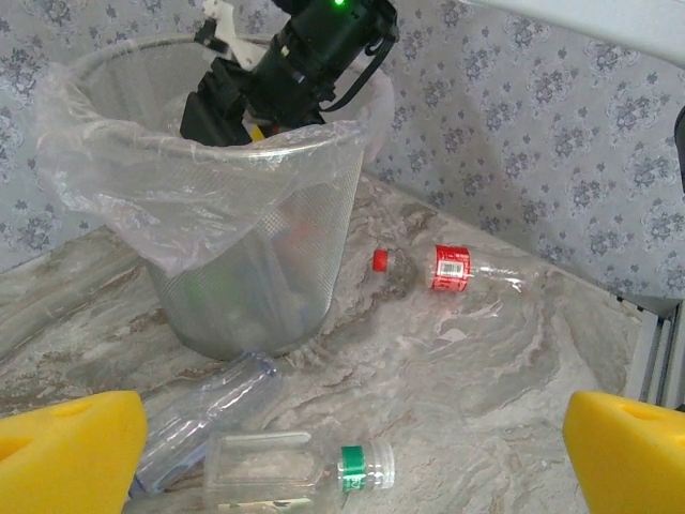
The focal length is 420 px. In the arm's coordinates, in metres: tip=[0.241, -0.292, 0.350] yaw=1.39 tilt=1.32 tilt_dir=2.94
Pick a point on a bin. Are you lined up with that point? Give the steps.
Bin: pixel (107, 203)
Where the gripper would land if lowered vertically: below the picture
Offset right in the picture ≈ -0.166 m
Offset up in the picture ≈ 0.198 m
Picture right, in the arm's axes = (cos(yaw), sin(yaw)) = (cos(1.39), sin(1.39)) = (0.180, 0.984)
Picture up, in the arm's axes = (-sin(yaw), cos(yaw)) = (-0.984, 0.180)
Move = offset right × picture right + offset up × picture up = -0.166 × (0.180, 0.984) + 0.198 × (-0.984, 0.180) = (-0.225, -0.128) m
Goal = tip + move = (0.241, -0.292) + (-0.225, -0.128) = (0.016, -0.420) m
Length of the move = √((-0.225)² + (-0.128)²) = 0.259 m
Lined up (within 0.02 m)? 0.259 ≥ 0.02, so no
